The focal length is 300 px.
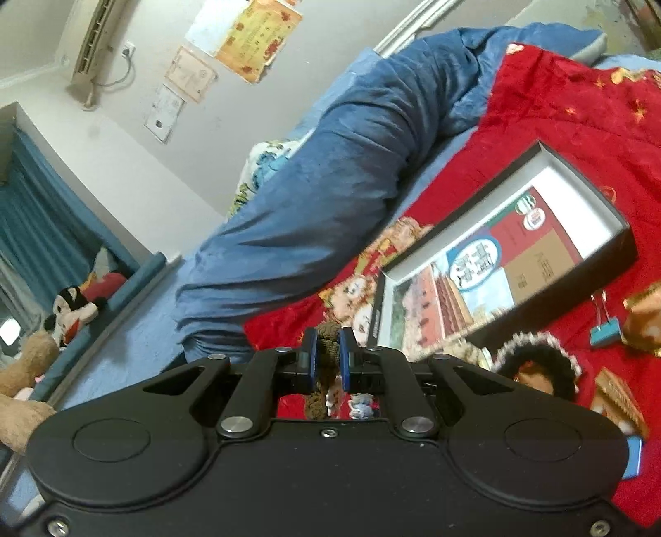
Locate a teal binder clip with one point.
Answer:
(605, 333)

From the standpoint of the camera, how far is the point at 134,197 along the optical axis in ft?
4.15

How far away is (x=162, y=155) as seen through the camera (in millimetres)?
1470

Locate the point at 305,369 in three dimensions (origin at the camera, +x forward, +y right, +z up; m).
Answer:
(0.093, -0.007, -0.035)

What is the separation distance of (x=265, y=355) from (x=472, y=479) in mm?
71

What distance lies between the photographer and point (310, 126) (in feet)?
3.91

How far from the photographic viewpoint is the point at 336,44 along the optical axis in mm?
1008

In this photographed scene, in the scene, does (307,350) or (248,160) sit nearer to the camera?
(307,350)

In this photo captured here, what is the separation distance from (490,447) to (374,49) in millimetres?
1280

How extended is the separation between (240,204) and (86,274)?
974mm

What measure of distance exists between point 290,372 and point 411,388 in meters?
0.04

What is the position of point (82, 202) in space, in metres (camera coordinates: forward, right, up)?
(1.120, -1.189, 0.280)

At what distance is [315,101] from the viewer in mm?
1168

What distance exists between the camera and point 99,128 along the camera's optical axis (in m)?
1.29

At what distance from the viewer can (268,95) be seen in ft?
3.89

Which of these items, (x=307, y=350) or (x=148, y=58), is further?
(x=148, y=58)

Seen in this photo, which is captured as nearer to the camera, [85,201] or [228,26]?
[228,26]

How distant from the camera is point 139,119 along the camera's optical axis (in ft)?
4.47
